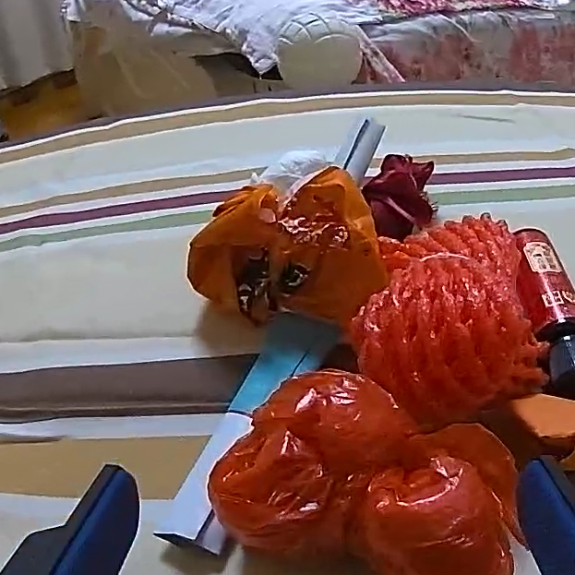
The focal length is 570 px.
If you kept only the pixel columns with index below width / 2, would the red bottle near (x=557, y=314) still be visible? no
Would the red bottle near (x=557, y=314) mostly fit inside a crop of the image's right half? yes
